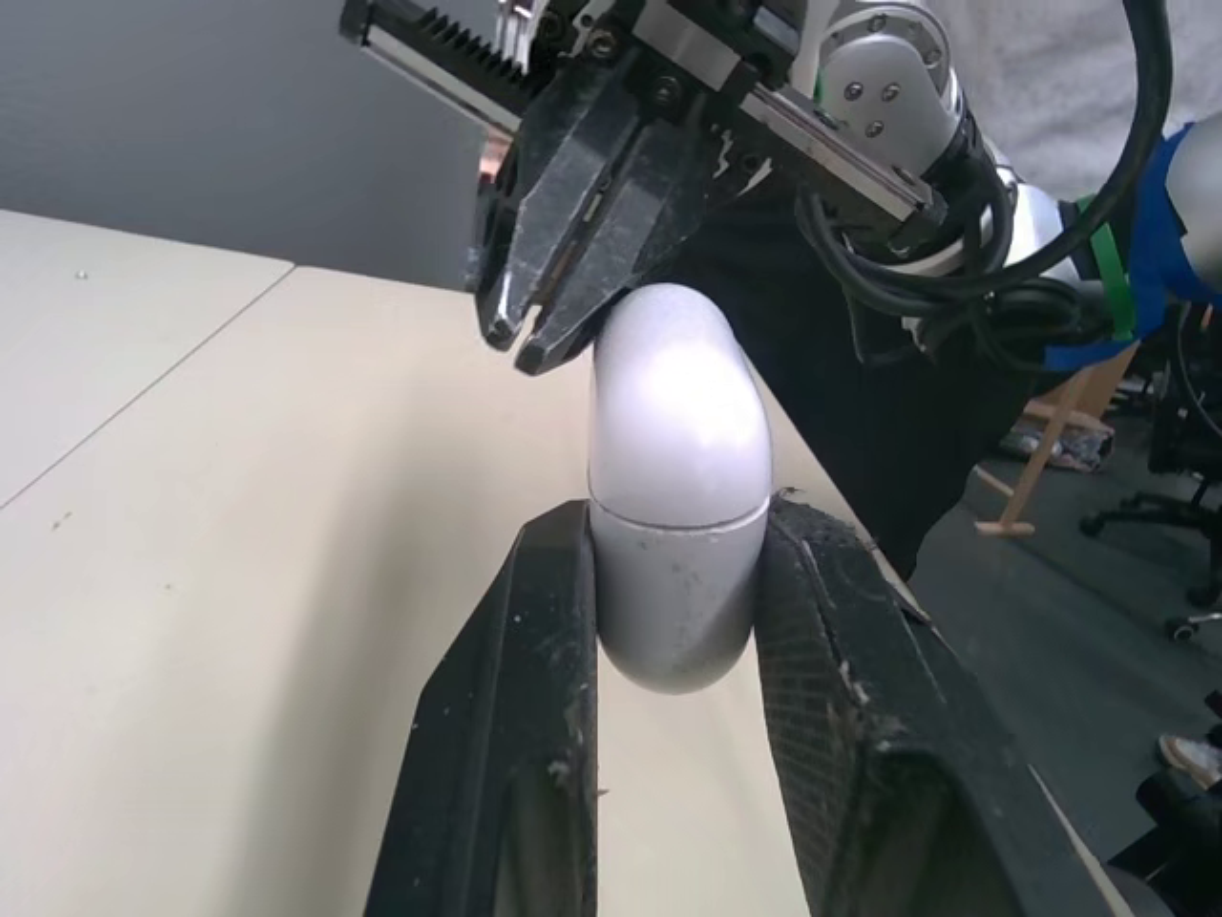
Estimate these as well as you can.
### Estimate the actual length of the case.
4.9 centimeters

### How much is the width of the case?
2.0 centimeters

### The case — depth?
7.7 centimeters

